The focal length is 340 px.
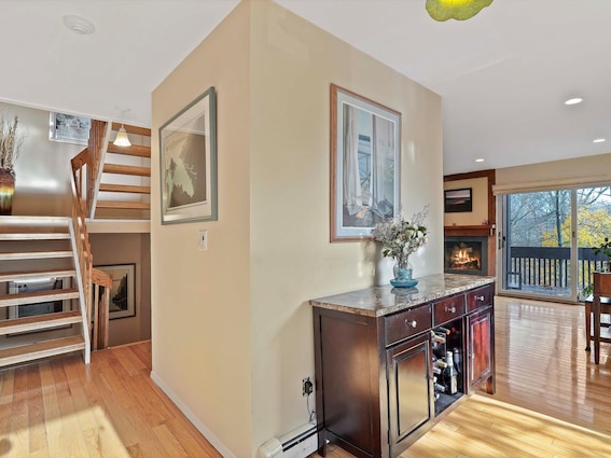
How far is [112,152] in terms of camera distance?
392cm

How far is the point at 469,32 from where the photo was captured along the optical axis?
78.0 inches

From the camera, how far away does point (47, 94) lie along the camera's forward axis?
9.39 feet

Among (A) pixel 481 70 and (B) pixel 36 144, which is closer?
(A) pixel 481 70

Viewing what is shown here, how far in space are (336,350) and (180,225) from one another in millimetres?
1343

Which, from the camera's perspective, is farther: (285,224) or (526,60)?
(526,60)

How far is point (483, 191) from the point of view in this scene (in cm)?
650

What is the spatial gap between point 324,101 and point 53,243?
4.29m

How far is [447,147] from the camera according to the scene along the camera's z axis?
478cm

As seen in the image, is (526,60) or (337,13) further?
(526,60)

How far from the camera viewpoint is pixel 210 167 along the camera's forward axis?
1.94 m

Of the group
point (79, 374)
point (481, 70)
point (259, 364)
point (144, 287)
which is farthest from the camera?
point (144, 287)

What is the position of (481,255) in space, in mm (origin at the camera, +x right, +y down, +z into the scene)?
(3458, 531, 6523)

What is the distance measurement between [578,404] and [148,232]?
5.12 metres

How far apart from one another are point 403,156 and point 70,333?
16.5ft

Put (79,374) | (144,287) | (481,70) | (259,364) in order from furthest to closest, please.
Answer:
(144,287) → (79,374) → (481,70) → (259,364)

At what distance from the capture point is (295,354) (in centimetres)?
182

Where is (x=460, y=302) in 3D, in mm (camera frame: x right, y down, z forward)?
(988, 467, 2114)

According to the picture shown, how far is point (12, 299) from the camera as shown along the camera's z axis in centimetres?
325

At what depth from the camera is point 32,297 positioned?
332 centimetres

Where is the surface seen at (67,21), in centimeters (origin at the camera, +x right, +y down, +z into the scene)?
(-132, -115, 191)

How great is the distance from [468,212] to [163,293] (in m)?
6.12

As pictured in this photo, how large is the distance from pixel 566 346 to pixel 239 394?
3.53m
